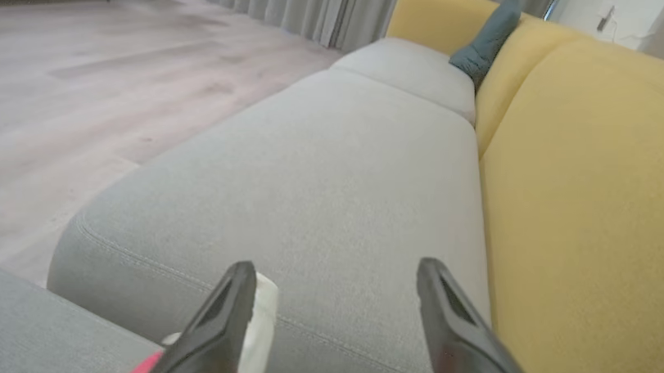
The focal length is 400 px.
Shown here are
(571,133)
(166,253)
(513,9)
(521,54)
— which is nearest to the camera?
(166,253)

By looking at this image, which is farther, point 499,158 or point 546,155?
point 499,158

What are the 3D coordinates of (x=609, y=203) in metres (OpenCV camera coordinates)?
(0.308, 0.019, 0.445)

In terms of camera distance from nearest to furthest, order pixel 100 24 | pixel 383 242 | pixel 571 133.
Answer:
1. pixel 383 242
2. pixel 571 133
3. pixel 100 24

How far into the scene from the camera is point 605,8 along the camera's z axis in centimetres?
181.9

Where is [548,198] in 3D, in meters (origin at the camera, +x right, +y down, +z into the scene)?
(0.329, 0.018, 0.615)

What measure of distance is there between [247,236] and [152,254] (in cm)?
10.8

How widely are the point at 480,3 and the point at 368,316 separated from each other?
236.2 cm

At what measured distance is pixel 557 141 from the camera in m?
0.71

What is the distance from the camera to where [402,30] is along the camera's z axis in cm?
251.5

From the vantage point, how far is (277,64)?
8.461ft

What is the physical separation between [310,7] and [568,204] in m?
3.29

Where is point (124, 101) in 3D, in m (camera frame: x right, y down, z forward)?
(-0.770, -0.315, 1.539)

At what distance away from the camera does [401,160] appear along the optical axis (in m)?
0.82

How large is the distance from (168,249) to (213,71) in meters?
1.82

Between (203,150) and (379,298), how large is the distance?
36.4 centimetres

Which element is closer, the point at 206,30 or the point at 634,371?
the point at 634,371

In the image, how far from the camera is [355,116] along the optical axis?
0.96 m

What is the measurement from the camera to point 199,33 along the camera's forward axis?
8.774 ft

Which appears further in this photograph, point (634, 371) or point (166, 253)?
point (166, 253)

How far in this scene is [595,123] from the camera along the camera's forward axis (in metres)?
0.60

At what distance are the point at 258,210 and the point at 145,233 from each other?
0.14 meters

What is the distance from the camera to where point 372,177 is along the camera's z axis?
2.332ft
